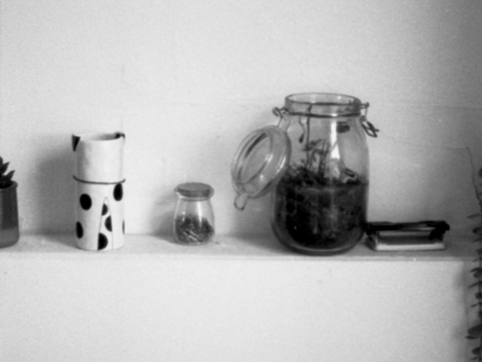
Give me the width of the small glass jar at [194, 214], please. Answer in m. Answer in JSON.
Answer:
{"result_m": 0.05}
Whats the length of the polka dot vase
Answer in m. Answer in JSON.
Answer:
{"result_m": 0.14}
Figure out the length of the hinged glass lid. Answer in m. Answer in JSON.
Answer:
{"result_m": 0.11}
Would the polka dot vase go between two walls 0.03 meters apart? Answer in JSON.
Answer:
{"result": false}
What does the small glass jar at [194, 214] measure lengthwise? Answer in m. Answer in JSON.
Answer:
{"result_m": 0.08}
